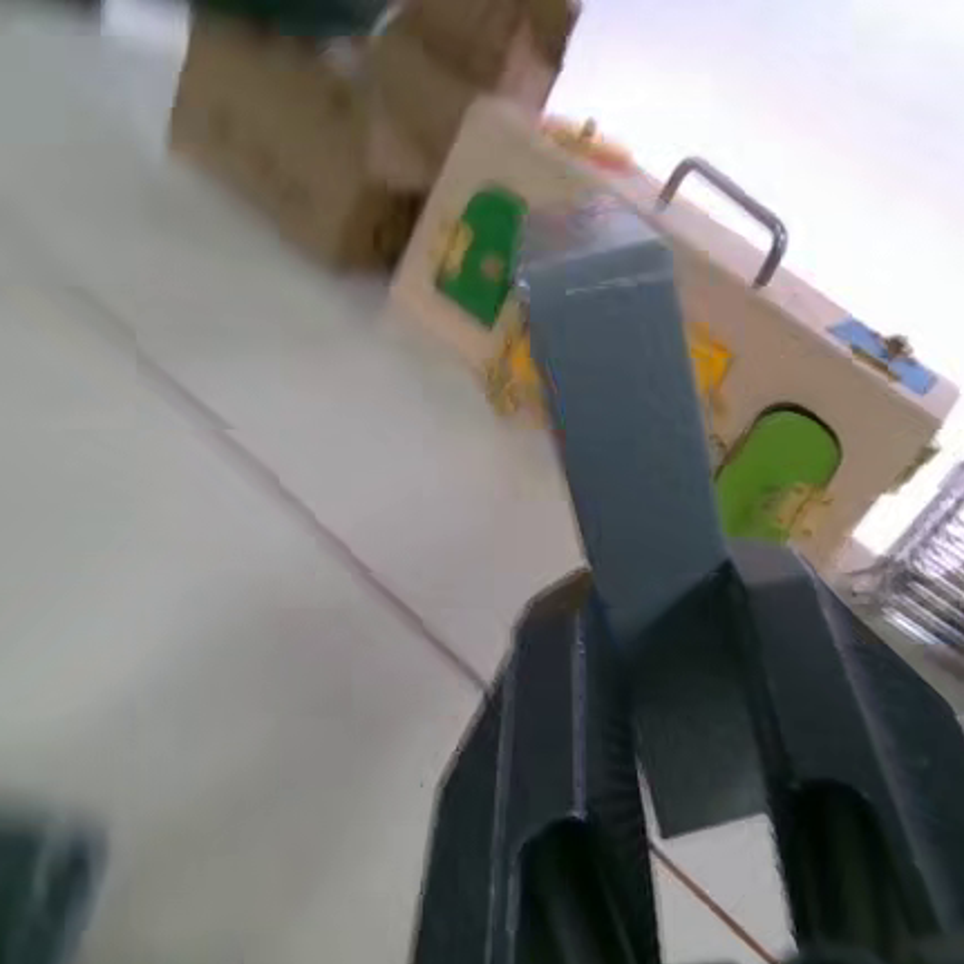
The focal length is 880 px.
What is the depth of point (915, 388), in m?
0.419
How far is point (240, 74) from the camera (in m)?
0.472
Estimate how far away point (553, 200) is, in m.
0.444
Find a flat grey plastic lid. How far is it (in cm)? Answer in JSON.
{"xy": [625, 426], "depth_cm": 8.4}
